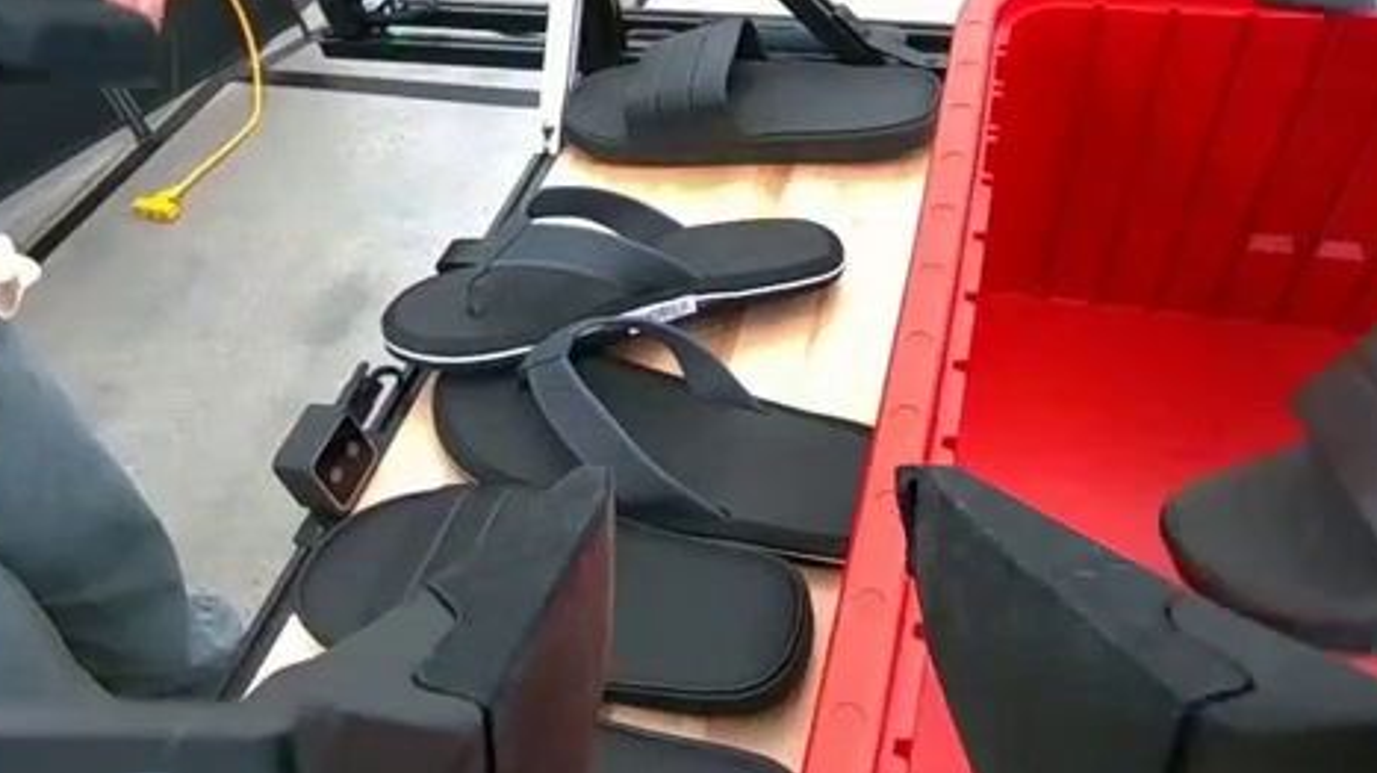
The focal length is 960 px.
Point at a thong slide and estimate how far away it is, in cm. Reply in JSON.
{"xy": [555, 272], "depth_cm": 55.8}
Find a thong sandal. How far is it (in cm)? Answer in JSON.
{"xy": [738, 470], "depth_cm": 51.4}
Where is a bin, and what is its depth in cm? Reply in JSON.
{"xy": [1198, 208], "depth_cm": 51.1}
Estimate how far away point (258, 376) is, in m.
1.815
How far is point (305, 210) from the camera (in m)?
2.142
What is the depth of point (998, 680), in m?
0.083
